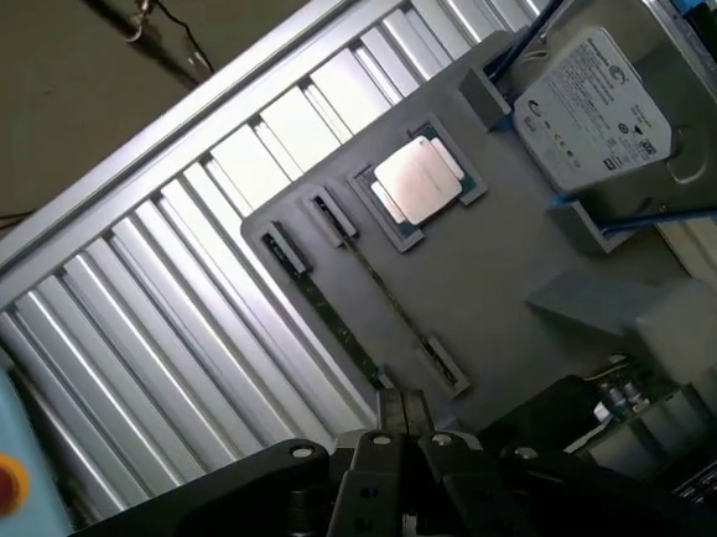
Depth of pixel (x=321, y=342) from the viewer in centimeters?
31 cm.
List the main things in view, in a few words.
Processor chip, memory sticks, hard drive, grey holder plate, ribbed metal surface, black gripper
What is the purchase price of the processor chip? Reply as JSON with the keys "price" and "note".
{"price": null, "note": "The price can't be told from the photo."}
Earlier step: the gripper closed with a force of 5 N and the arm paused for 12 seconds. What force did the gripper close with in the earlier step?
The gripper closed with a force of 5 N.
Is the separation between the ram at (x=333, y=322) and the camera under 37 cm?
Yes.
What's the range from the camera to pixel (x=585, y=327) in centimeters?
22 cm.
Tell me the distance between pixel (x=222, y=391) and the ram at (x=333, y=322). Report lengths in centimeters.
9 cm.
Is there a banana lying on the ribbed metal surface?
No, there is no banana on the ribbed metal surface.
